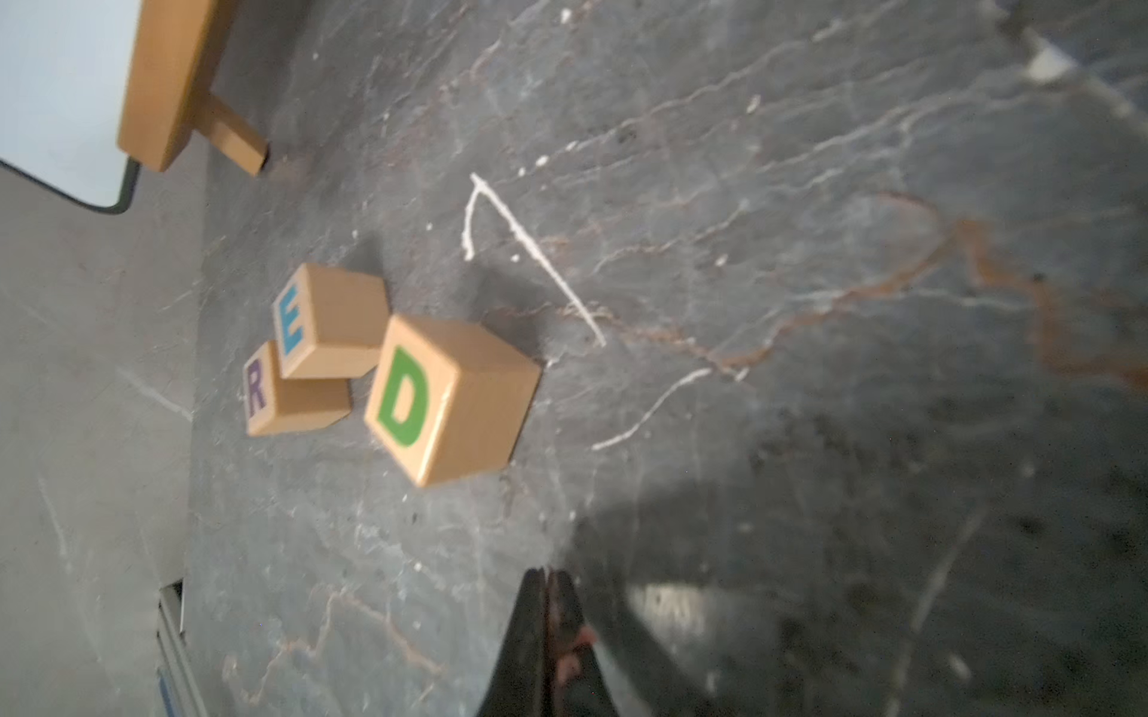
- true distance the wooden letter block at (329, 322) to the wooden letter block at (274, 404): 1.7 inches.
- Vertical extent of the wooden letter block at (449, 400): 1.2 inches.
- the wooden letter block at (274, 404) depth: 5.9 inches.
